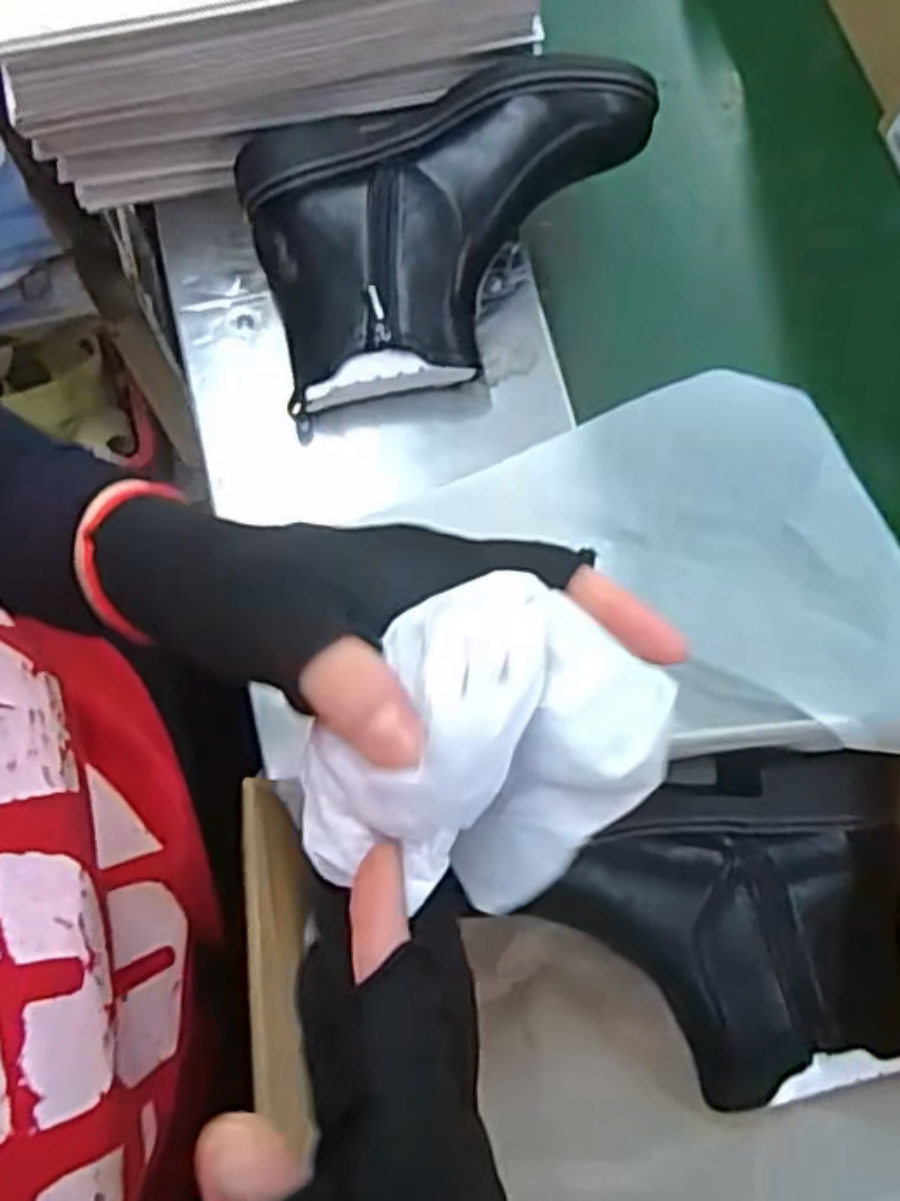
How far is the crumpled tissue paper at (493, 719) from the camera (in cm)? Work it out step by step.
Edges: (563, 592), (336, 887)
Real size ≈ 9.8 cm
Apparent size = √((563 − 336)² + (887 − 592)²) = 372 px
Focal length ≈ 960 px
Distance = focal length × real size / apparent size = 960 × 9.8 / 372 = 25.3 cm
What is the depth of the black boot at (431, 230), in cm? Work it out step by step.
Edges: (240, 204), (659, 103)
Real size ≈ 25.8 cm
Apparent size = √((659 − 240)² + (204 − 103)²) = 431 px
Distance = focal length × real size / apparent size = 960 × 25.8 / 431 = 57.5 cm
